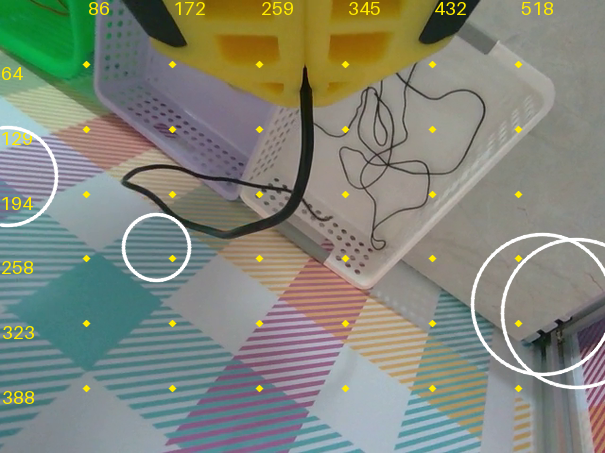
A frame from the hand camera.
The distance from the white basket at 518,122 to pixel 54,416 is 44.1 centimeters.
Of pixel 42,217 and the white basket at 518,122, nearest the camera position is the white basket at 518,122.
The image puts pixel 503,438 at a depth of 40.2 centimeters.
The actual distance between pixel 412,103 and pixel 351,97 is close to 7.0 centimeters.
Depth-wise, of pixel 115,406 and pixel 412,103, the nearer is pixel 115,406.
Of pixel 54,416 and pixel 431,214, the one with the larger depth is pixel 431,214.
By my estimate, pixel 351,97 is 43.0 centimeters from the camera.
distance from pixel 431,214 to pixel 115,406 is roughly 33.8 centimeters
